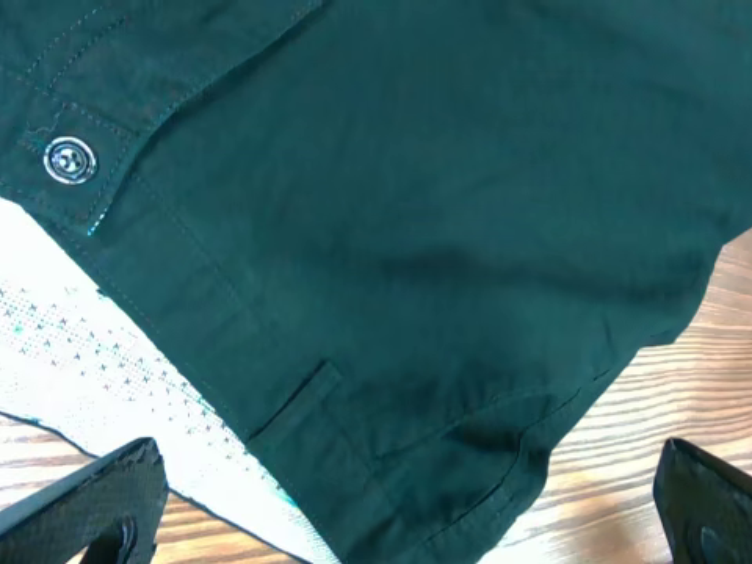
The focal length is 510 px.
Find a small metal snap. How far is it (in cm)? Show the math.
Pixel: (71, 159)
Endpoints: (53, 177), (86, 144)
Span in pixels = √((86 - 53)² + (177 - 144)²) = 47 px
True span ≈ 1.6 cm
Distance = focal length · true span / span in pixels = 510 · 1.6 / 47 = 17.4 cm
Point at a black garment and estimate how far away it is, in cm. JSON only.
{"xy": [411, 204], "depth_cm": 24.5}
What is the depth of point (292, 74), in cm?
20.8
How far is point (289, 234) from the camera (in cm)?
21.8
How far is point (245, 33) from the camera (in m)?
0.197
